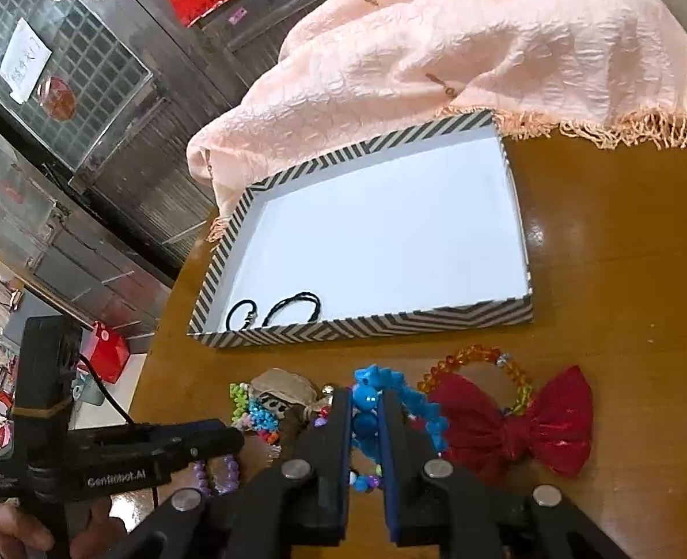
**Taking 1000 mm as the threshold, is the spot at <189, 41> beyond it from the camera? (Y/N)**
N

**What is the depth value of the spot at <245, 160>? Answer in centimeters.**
Estimated at 51.5 cm.

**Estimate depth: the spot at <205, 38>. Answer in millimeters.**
624 mm, roughly.

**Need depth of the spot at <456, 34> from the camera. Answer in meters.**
The depth is 0.306 m.

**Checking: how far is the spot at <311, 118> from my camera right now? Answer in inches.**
Somewhere near 17.5 in.

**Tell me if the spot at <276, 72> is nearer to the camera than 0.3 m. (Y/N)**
N

